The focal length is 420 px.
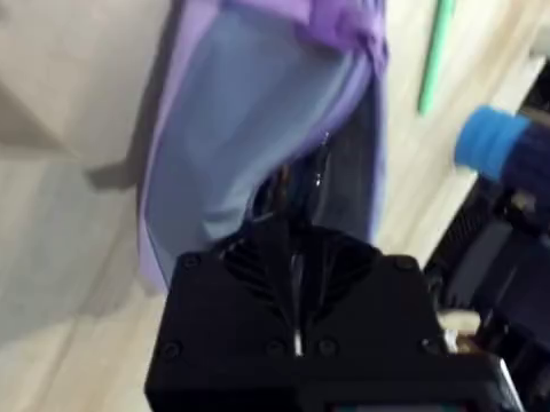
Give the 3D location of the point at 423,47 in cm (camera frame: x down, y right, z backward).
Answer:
(-13.1, 12.2, -33.7)

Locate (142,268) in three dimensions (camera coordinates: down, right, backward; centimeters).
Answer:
(3.7, -7.8, -25.4)

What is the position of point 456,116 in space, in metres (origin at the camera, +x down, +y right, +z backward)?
(-0.095, 0.191, -0.431)

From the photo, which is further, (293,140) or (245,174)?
(245,174)

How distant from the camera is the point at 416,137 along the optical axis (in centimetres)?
39.8

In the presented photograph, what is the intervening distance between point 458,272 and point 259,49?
2.146 metres

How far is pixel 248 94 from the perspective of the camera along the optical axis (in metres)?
0.176

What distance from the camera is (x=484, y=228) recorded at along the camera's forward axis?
2042 mm

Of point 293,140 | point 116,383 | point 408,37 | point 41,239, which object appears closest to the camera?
point 293,140

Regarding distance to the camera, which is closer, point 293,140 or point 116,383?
point 293,140

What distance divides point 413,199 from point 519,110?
2902 millimetres

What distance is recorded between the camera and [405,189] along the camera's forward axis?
16.98 inches

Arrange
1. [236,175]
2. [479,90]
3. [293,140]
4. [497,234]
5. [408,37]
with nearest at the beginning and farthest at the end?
[293,140]
[236,175]
[408,37]
[479,90]
[497,234]

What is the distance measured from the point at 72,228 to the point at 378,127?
15.9 cm

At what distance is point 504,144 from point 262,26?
34.8 centimetres

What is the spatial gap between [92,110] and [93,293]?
0.351ft

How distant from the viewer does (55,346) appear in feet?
0.802

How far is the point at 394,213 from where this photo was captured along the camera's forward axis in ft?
1.450

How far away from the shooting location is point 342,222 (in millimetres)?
211

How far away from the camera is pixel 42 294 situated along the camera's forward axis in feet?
0.737

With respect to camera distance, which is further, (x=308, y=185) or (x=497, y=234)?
(x=497, y=234)

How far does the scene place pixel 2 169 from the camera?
18.5 centimetres

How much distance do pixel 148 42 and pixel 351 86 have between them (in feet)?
0.318
